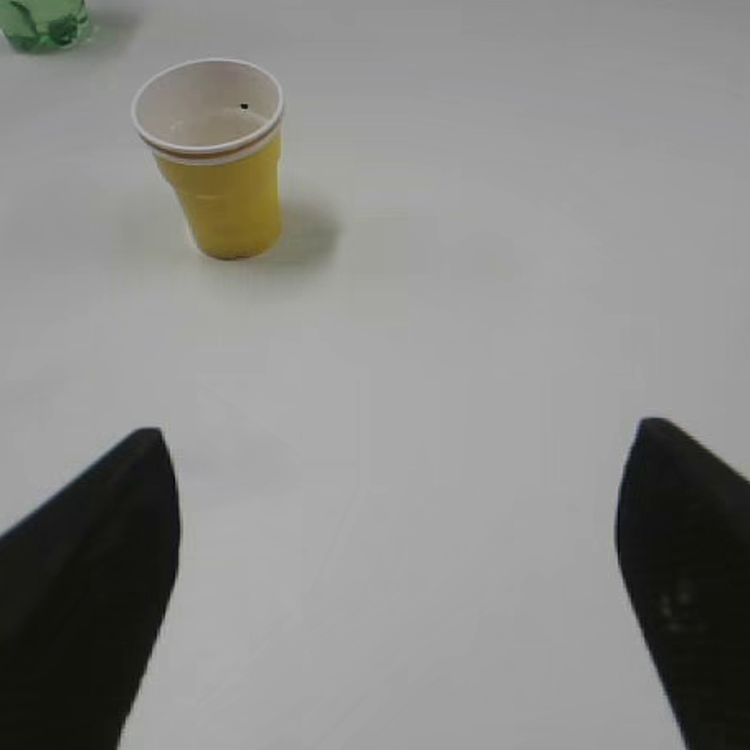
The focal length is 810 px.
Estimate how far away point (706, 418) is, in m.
0.365
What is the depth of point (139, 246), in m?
0.431
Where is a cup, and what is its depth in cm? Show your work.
Location: (207, 114)
Edge pixels: (208, 60), (208, 253)
Span in pixels = 253 - 60 = 193 px
Real span ≈ 9.5 cm
Depth = focal length · real span / span in pixels = 810 · 9.5 / 193 = 39.9 cm
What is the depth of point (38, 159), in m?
0.473
